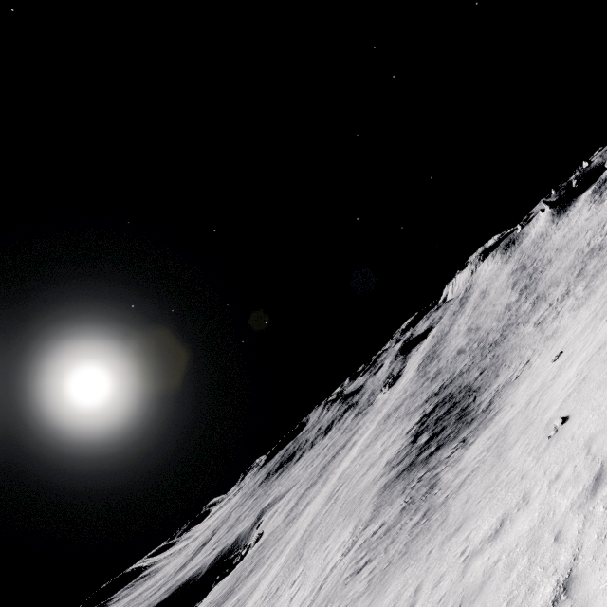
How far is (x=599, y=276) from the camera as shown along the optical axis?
2769 centimetres

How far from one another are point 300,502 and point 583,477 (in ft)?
278

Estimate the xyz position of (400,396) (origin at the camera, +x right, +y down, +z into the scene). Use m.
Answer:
(22.96, 22.07, 71.69)

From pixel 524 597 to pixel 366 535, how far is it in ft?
49.8

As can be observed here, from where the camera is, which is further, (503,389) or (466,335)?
(466,335)

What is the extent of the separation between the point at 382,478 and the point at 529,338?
21522mm

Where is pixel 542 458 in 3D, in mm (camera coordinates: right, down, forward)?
(7095, 4594, 8992)

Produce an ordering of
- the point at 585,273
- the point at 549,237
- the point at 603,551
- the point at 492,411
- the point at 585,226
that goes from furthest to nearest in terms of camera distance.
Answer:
the point at 549,237, the point at 585,226, the point at 585,273, the point at 492,411, the point at 603,551

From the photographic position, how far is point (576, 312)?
2480cm

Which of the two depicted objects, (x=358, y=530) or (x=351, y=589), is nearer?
(x=351, y=589)

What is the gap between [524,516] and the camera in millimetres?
7348

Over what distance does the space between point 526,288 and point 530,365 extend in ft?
123

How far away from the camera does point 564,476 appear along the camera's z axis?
7.08 meters

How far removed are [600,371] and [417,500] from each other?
11.2 meters

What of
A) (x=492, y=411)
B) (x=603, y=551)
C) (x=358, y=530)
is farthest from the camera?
(x=492, y=411)

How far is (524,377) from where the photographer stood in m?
23.0

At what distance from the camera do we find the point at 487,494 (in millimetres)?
10492

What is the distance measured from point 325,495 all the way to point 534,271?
2174 inches

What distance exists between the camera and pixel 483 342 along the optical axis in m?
49.4

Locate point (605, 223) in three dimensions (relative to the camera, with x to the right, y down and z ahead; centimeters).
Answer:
(4299, -1140, 4319)

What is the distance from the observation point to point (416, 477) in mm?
20125

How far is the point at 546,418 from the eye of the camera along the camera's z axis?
11.5 m

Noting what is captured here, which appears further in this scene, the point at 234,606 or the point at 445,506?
the point at 234,606
